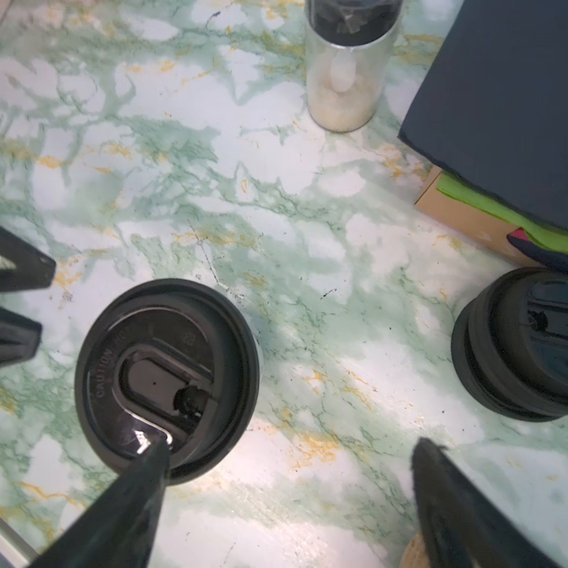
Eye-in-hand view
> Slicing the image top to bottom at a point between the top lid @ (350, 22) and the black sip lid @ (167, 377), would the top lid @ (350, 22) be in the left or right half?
right
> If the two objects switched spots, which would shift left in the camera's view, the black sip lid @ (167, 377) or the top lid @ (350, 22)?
the top lid
